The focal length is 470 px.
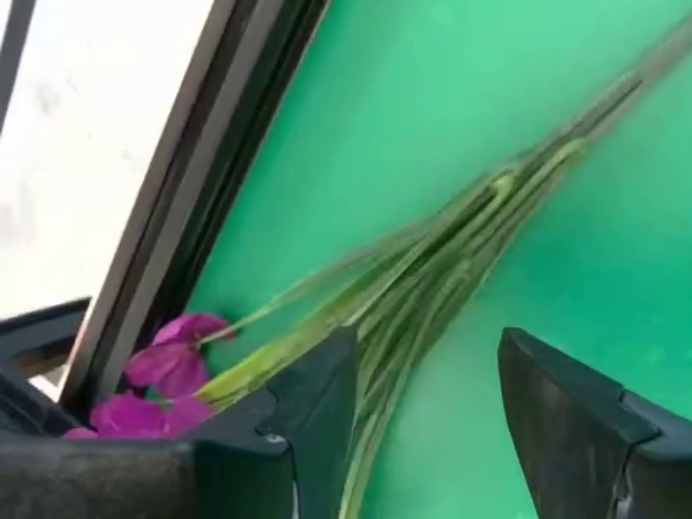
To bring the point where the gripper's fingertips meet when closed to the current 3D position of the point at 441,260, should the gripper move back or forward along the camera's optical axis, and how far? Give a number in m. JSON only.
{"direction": "forward", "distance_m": 0.032}

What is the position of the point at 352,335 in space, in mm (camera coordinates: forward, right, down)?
(98, 2, 16)

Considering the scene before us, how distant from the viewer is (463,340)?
146 mm

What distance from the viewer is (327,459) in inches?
2.76

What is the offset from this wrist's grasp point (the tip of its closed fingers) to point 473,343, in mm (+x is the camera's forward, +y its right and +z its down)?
(37, 20, 7)

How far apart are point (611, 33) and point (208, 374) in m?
0.175

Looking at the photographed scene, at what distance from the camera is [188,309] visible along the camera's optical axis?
186 millimetres

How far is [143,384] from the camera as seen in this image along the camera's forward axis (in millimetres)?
181

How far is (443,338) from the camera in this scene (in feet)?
0.487

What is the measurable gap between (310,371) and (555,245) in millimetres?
87

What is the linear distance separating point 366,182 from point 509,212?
0.150ft

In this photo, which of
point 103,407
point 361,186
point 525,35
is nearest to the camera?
point 525,35

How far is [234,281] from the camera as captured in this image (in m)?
0.176

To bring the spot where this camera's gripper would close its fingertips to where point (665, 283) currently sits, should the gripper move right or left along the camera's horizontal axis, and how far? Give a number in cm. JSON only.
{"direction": "right", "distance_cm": 6.7}

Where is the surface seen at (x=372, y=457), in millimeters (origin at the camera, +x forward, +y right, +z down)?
(163, 10, 70)

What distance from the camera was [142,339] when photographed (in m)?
0.182

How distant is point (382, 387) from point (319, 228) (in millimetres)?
57

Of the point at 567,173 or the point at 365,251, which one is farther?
the point at 365,251

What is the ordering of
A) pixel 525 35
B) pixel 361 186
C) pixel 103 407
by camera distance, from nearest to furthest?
pixel 525 35
pixel 361 186
pixel 103 407

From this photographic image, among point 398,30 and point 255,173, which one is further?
point 255,173

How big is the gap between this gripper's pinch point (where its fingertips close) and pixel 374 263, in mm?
49

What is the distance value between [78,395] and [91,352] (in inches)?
0.79

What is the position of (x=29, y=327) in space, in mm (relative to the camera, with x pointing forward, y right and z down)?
(221, -140, 31)

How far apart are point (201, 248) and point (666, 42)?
0.157 m

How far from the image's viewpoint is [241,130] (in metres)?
0.158

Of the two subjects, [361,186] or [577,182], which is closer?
[577,182]

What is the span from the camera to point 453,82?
135 mm
